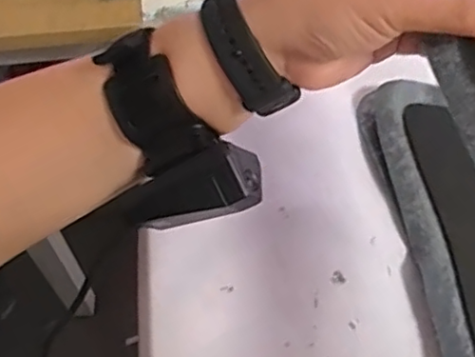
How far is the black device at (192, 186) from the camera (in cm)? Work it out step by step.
Opposite edges: (134, 225), (258, 158)
Actual span ≈ 7.2 cm
Apparent span = √((258 − 134)² + (225 − 158)²) = 141 px
Focal length ≈ 620 px
Distance = focal length × actual span ÷ apparent span = 620 × 7.2 ÷ 141 = 31.7 cm
